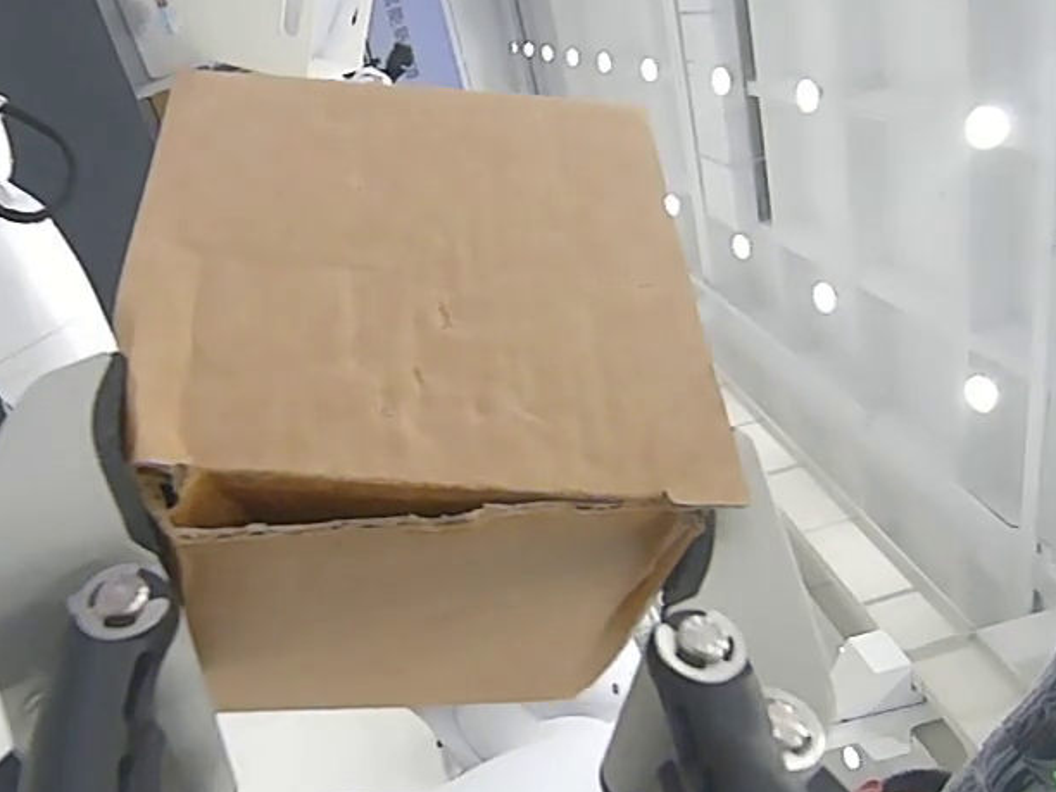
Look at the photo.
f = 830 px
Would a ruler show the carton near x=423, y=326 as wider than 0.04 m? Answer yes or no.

yes

